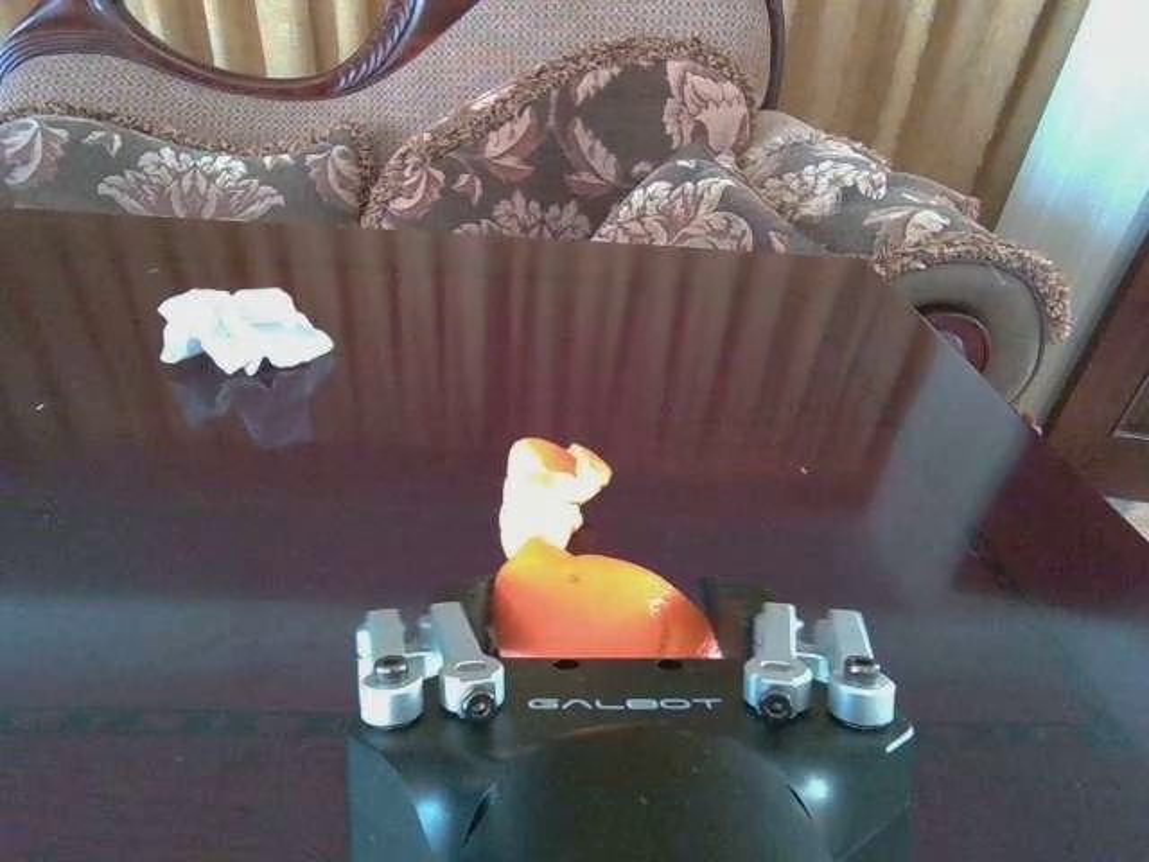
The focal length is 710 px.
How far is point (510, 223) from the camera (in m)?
1.312
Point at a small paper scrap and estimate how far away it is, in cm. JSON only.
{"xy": [245, 327], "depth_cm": 31.1}
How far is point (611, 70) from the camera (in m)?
1.239
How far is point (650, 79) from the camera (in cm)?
123.9
